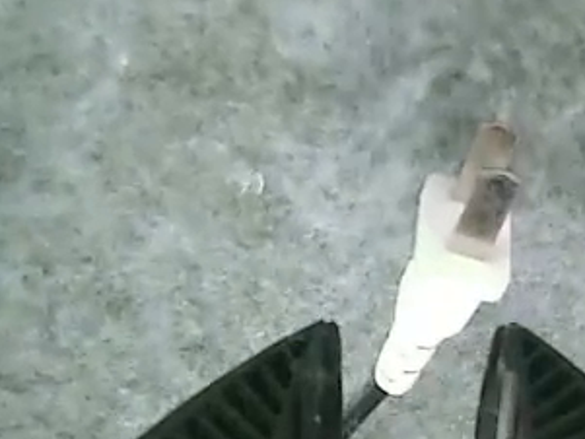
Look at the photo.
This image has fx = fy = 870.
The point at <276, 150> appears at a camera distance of 142 mm.
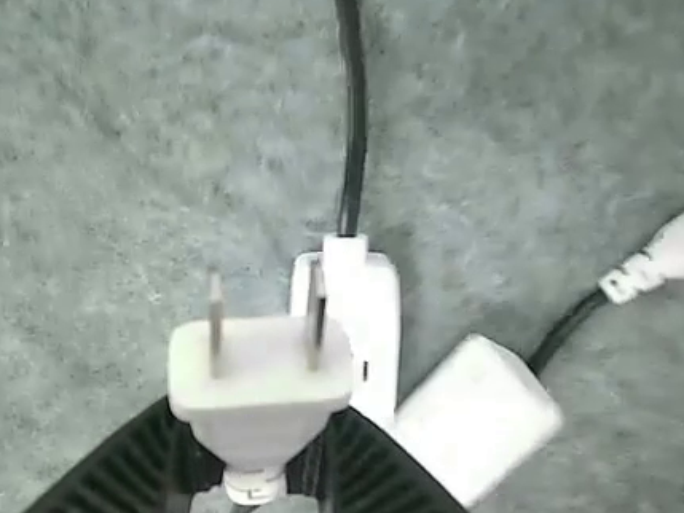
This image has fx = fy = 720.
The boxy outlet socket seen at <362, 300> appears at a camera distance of 200 mm.
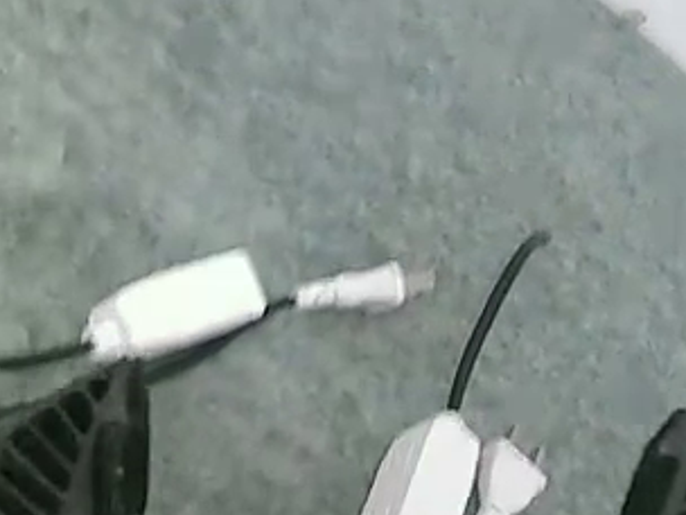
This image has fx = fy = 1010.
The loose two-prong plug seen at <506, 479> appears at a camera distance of 383 mm.
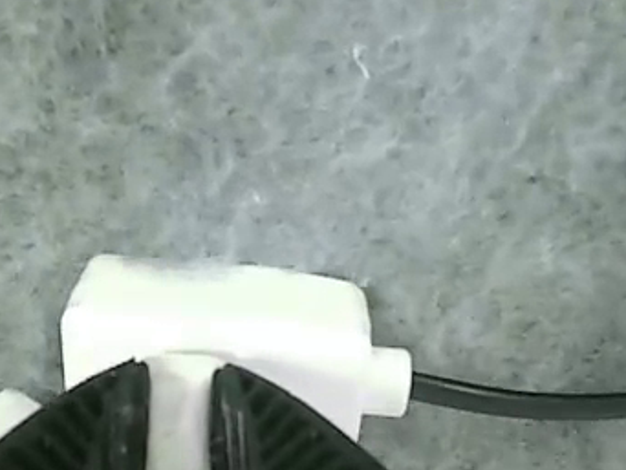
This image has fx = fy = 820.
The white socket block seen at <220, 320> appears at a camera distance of 139 mm.
